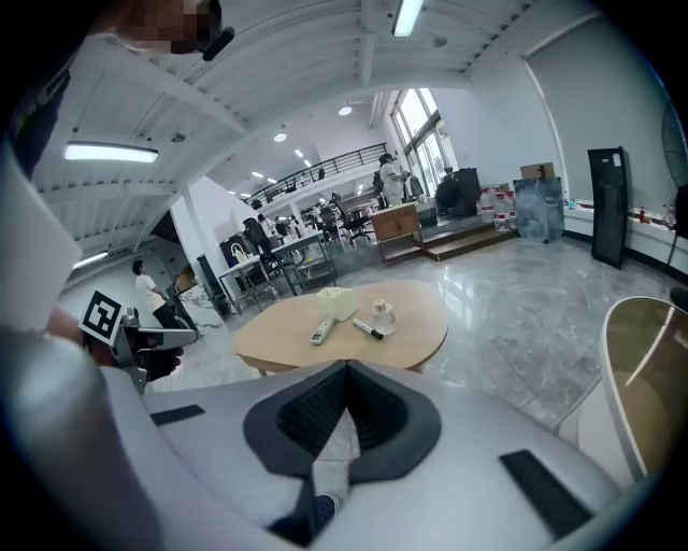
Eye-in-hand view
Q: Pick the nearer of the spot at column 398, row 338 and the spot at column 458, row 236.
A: the spot at column 398, row 338
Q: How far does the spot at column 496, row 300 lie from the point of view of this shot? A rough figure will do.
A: 0.9m
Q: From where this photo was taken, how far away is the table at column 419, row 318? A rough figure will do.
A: 0.5m
